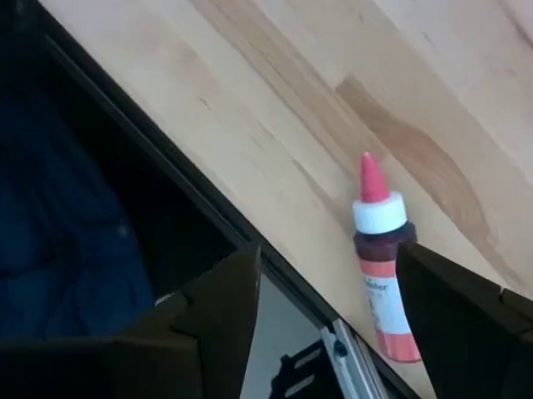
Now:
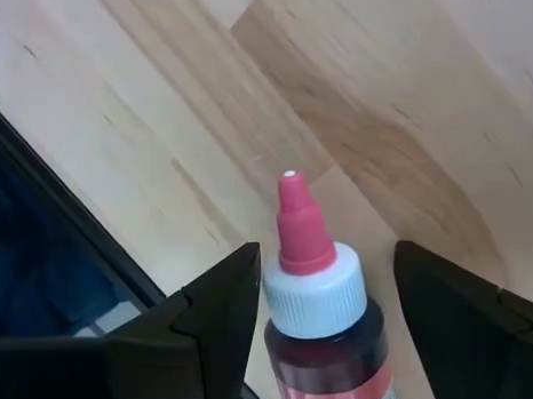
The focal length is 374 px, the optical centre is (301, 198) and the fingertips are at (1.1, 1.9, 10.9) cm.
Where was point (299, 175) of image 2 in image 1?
[371, 156]
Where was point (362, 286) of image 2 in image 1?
[403, 209]
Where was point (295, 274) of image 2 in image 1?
[369, 204]
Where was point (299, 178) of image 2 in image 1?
[371, 158]
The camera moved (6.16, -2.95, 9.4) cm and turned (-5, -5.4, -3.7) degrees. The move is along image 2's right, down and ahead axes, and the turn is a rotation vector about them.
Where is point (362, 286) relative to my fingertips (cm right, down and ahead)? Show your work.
Match in image 1: (403, 209)
Lens distortion: small
With the camera's turn undone = (403, 209) rotated by (5, 5.4, 3.7) degrees = (442, 184)
Shift in y = 184 - 286 = -102 px
Pixels from centre = 184 - 198 = -14 px
Depth = (focal length * move down - pixels from centre * move ahead) / shift = (374 * (-2.95) - (-14) * 9.4) / (-102) = (-1103.3 - (-131.6)) / (-102) = -971.7 / (-102) = 9.5 cm
Right of the camera = (x - centre x) * depth / focal length = (362 - 301) * 9.5 / 374 = 1.5 cm
Down from the camera = (y - centre y) * depth / focal length = (286 - 198) * 9.5 / 374 = 2.2 cm
Offset = (right, down, depth) - fingertips = (1.5, 2.2, 9.5) - (1.1, 1.9, 10.9) = (0.4, 0.3, -1.4) cm
Between the fingers? yes
